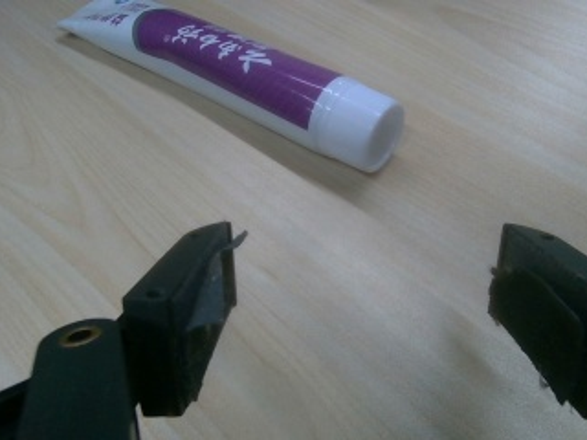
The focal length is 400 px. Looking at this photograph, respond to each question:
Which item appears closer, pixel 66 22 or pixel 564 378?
pixel 564 378

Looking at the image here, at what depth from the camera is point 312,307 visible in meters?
0.13

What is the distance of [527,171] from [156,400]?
0.470 ft

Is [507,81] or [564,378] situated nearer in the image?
[564,378]

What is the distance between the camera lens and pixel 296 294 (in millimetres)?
134

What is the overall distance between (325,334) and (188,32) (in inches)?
5.29

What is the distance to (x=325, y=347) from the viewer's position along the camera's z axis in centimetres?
12.3

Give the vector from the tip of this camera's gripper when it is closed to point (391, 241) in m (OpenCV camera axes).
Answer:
(0.016, 0.001, 0.027)

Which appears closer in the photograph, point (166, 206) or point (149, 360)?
point (149, 360)

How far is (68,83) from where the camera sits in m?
0.21

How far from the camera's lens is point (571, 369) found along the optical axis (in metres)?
0.06

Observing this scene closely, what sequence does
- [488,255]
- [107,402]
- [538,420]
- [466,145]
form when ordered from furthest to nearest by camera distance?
[466,145]
[488,255]
[538,420]
[107,402]

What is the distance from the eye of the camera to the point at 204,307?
77 millimetres

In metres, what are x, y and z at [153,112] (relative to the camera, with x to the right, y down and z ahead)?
(-0.064, -0.049, 0.189)

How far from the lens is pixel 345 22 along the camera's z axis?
204mm

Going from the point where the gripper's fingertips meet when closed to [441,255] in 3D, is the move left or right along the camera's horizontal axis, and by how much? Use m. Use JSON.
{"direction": "right", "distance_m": 0.032}

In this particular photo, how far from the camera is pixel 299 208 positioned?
0.15m

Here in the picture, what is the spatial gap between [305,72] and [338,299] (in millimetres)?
80

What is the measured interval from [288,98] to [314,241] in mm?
51

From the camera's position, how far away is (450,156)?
0.501 feet

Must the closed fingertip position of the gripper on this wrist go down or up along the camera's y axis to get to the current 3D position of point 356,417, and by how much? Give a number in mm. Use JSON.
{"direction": "down", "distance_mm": 50}

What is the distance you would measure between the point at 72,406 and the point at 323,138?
0.11 metres

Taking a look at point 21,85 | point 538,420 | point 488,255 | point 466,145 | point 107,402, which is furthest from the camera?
point 21,85

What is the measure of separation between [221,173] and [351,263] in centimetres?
6.6

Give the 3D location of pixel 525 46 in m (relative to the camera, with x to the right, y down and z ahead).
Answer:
(0.109, -0.082, 0.177)

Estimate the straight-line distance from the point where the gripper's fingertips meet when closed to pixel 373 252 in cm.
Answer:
2.8

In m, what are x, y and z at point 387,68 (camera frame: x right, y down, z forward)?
(0.044, -0.071, 0.183)
